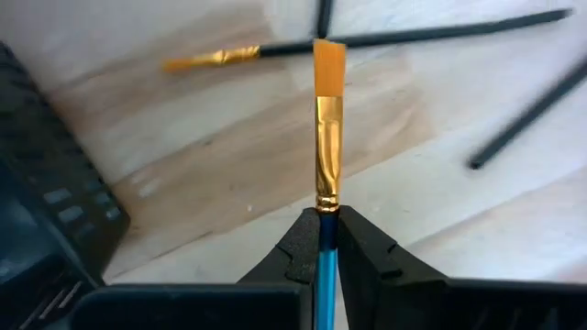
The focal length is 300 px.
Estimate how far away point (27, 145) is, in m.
0.093
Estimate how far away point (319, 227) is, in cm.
8.7
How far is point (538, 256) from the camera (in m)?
0.144
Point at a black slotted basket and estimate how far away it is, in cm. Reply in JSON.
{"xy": [51, 180], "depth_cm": 9.4}
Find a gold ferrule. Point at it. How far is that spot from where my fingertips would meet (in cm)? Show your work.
Where the fingertips would meet: at (323, 219), depth ~ 11.0 cm
Gold ferrule: at (328, 104), depth ~ 8.9 cm
Forward = object depth - fingertip depth = 8.9 - 11.0 = -2.1 cm
Right of the fingertips ~ 0.0 cm
Down from the fingertips ~ -3.8 cm
Straight-line distance = sqrt(forward**2 + right**2 + down**2) = sqrt((-2.1)**2 + 0.0**2 + (-3.8)**2) = 4.3 cm
